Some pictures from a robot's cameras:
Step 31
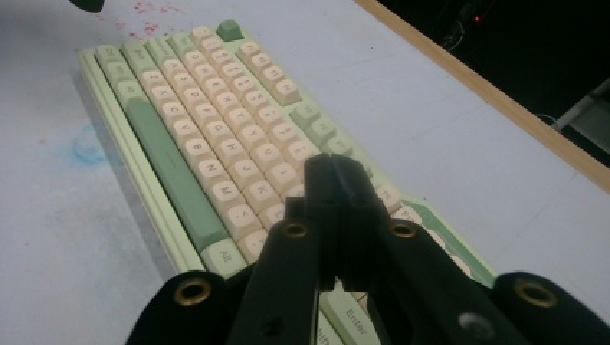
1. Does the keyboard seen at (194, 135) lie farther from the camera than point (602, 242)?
no
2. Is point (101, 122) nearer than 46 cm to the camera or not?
yes
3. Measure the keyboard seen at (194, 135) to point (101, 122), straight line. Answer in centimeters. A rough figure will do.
around 8 cm
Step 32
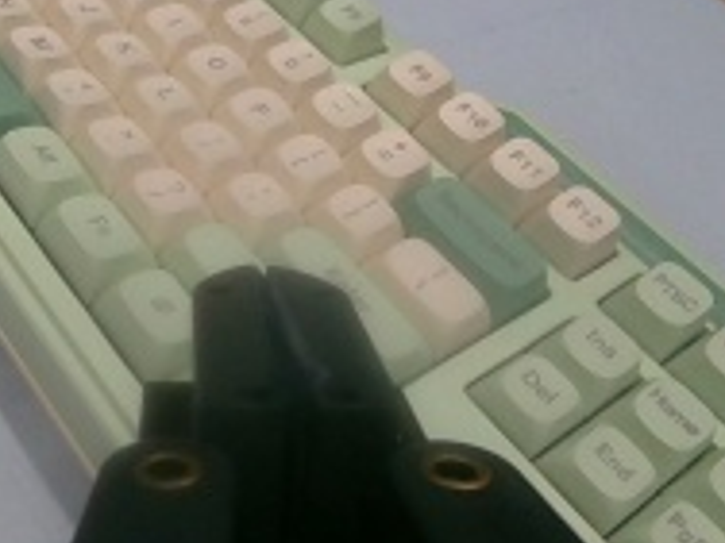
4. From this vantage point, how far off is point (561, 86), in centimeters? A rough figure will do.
around 33 cm
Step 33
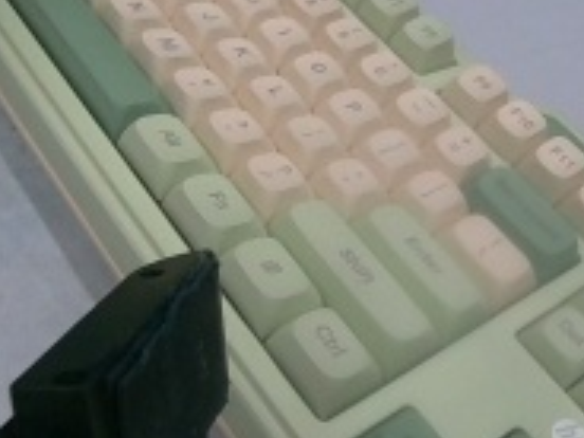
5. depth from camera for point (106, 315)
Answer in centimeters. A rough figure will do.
around 8 cm
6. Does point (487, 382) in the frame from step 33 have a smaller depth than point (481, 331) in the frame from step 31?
no
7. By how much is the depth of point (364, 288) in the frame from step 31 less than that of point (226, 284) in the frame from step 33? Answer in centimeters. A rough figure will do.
8 cm
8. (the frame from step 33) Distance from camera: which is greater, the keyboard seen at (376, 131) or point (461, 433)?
the keyboard seen at (376, 131)
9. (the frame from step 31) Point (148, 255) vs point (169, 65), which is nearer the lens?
point (148, 255)
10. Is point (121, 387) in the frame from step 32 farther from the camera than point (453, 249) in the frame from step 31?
no
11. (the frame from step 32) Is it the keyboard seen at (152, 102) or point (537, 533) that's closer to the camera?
point (537, 533)
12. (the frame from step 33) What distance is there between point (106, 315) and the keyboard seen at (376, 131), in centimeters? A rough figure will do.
around 14 cm
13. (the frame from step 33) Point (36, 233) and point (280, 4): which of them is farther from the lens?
point (280, 4)
